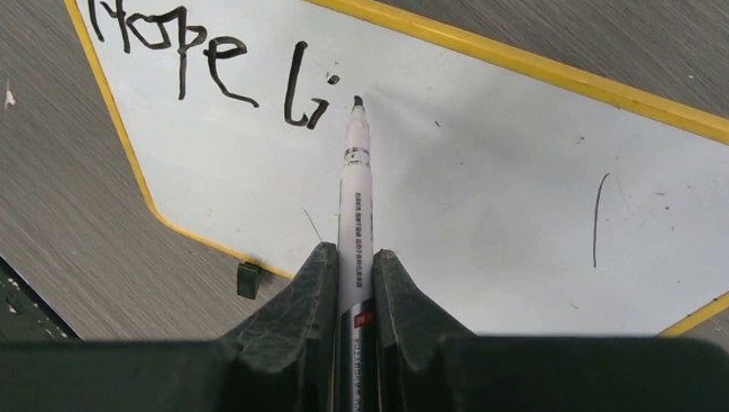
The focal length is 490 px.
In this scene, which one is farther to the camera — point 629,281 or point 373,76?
point 629,281

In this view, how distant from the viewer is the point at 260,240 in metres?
0.307

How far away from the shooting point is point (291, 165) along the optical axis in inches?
9.45

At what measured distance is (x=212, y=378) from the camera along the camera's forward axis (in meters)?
0.036

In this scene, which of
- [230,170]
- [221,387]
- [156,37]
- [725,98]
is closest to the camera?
[221,387]

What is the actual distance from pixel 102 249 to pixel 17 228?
76 millimetres

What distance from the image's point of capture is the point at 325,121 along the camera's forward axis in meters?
0.209

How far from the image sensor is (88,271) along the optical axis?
37.5 centimetres

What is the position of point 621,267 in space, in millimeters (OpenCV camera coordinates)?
(114, 27, 214)

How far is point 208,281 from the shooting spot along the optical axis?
14.24 inches

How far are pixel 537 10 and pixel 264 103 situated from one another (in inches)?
8.16

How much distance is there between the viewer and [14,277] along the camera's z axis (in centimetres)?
38.4

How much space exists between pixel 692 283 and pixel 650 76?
16.3cm

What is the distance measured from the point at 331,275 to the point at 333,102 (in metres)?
0.100

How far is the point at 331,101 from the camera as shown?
198mm

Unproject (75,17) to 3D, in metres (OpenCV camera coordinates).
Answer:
(-0.130, -0.085, 0.217)

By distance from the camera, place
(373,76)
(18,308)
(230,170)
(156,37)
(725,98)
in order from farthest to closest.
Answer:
(18,308) > (725,98) > (230,170) > (156,37) > (373,76)

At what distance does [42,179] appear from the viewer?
37.6cm

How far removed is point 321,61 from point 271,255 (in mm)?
165

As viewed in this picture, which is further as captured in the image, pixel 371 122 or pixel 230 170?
pixel 230 170

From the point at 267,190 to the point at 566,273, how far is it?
157mm

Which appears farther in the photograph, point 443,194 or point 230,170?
point 230,170

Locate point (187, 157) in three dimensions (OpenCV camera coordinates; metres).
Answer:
(-0.098, -0.027, 0.269)
